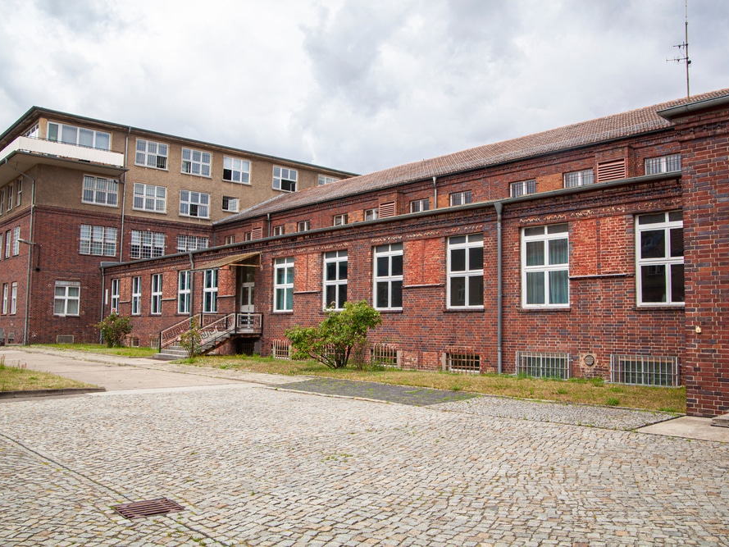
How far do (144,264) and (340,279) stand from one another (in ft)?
55.5

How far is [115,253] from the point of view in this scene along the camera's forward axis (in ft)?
126

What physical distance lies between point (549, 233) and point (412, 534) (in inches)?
494

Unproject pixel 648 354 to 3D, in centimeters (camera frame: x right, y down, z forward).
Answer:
(646, 185, 1358)

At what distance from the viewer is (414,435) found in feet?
26.3

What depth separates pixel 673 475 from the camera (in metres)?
5.91

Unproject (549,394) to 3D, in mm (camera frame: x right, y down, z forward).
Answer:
(3618, 2378, 11735)

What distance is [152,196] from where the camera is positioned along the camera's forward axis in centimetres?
4020

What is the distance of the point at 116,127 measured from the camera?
38.1m

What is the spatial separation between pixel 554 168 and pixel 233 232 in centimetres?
2315

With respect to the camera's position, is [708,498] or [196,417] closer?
[708,498]

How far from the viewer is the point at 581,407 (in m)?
10.4

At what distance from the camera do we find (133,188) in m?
39.3

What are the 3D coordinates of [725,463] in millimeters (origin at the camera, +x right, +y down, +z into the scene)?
(3850, 2030, 6350)

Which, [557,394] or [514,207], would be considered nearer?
[557,394]

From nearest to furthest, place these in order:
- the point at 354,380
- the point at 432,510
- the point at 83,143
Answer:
the point at 432,510
the point at 354,380
the point at 83,143

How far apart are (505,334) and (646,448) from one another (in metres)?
9.04

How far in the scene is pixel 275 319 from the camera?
2409cm

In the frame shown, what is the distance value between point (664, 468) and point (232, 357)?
1933cm

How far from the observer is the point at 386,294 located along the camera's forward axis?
64.9ft

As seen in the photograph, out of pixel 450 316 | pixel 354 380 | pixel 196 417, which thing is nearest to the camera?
pixel 196 417

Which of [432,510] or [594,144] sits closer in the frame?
[432,510]

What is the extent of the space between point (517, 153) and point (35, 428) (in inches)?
786
